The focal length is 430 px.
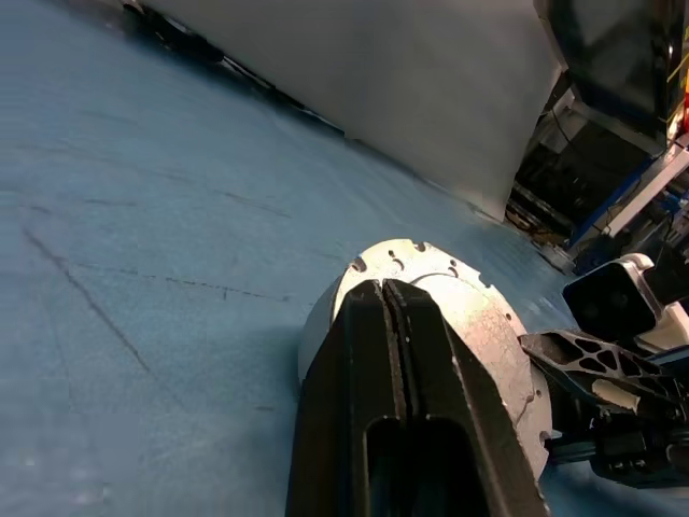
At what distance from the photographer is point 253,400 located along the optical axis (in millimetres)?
130

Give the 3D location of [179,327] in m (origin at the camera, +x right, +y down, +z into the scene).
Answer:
(-0.053, 0.020, 0.135)

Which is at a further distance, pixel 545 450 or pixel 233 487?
pixel 545 450

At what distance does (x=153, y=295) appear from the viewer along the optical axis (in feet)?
0.458

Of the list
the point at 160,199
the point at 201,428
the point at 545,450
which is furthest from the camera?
the point at 160,199

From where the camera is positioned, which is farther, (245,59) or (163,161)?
(245,59)

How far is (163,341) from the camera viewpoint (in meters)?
0.127

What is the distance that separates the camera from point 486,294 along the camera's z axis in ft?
0.472

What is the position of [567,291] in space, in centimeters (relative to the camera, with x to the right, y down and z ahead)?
(13.0, 1.6, 24.5)

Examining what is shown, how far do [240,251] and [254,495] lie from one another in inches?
4.53

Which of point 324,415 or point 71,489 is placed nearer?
point 324,415

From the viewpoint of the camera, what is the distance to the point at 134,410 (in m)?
0.104

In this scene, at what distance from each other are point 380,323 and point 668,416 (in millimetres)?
163

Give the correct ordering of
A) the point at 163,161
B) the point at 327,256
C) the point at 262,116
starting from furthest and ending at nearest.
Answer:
the point at 262,116 → the point at 327,256 → the point at 163,161

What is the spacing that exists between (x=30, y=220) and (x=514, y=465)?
0.496ft

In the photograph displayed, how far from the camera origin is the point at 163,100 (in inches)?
11.99

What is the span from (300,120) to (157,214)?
0.416 metres

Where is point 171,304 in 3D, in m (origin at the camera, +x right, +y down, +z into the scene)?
(-0.058, 0.013, 0.142)

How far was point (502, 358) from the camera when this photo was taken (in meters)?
0.139

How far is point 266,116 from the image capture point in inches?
17.91

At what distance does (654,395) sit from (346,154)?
456 millimetres

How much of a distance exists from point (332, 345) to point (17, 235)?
11.2 cm

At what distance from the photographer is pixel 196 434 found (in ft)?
0.356
